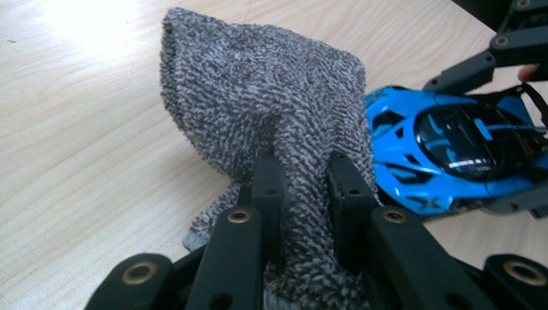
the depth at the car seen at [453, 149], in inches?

Its depth is about 5.2 in.

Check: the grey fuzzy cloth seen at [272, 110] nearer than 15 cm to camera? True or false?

True.

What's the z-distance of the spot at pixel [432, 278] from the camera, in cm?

The depth is 4.9 cm.

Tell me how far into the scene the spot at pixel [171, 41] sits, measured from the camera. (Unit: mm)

The depth is 118 mm.

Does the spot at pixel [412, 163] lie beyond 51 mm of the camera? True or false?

True.

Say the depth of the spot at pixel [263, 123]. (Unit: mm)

I'd estimate 96 mm.

